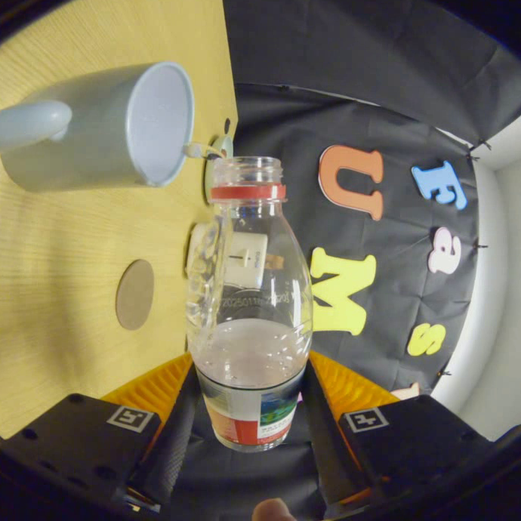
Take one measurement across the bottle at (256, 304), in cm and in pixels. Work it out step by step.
Real size: about 5.5 cm
Endpoints: (186, 304), (312, 304)
Size in the image = 312 - 186 = 126 px
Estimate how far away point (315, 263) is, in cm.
85.7
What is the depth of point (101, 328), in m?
0.24
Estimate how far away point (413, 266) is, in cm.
90.9
